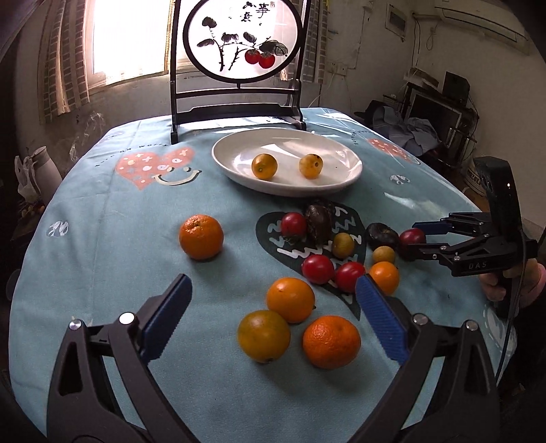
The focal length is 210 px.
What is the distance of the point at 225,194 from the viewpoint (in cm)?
28.5

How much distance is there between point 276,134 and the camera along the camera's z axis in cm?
43.7

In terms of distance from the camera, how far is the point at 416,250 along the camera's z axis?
193 mm

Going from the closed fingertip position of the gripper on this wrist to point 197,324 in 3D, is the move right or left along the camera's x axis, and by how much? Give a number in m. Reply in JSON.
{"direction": "left", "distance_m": 0.062}

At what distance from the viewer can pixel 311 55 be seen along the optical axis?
853 millimetres

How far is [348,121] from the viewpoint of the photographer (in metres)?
0.662

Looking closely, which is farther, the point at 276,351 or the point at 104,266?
the point at 104,266

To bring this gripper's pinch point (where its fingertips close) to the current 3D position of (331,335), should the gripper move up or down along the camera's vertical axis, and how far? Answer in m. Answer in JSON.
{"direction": "down", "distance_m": 0.048}

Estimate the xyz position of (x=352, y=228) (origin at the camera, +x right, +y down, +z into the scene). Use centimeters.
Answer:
(10.5, 1.6, 26.3)

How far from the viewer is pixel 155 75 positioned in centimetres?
75.1

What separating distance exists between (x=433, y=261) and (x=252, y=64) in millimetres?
568

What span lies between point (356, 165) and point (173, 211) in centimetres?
29.4

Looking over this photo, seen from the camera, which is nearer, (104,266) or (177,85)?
(104,266)

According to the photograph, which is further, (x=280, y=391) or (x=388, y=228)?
(x=388, y=228)

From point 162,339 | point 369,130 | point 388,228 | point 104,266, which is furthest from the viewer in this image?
point 369,130

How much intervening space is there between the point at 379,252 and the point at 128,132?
664mm

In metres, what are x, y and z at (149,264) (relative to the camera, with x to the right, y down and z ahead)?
(-0.126, 0.050, 0.183)

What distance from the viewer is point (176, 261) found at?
0.194 metres

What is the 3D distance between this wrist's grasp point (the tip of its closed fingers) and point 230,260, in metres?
0.088

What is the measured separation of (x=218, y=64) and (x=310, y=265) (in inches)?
20.36

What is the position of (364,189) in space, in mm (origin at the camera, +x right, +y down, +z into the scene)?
(156, -45, 333)

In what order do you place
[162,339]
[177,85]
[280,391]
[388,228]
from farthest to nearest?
[177,85] → [388,228] → [280,391] → [162,339]

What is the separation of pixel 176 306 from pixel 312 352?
0.096m

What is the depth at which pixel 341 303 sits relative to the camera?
0.575 ft

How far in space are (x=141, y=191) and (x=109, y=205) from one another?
56mm

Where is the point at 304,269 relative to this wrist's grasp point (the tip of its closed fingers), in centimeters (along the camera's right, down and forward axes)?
(3.0, 1.5, 6.1)

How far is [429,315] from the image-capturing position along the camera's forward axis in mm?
161
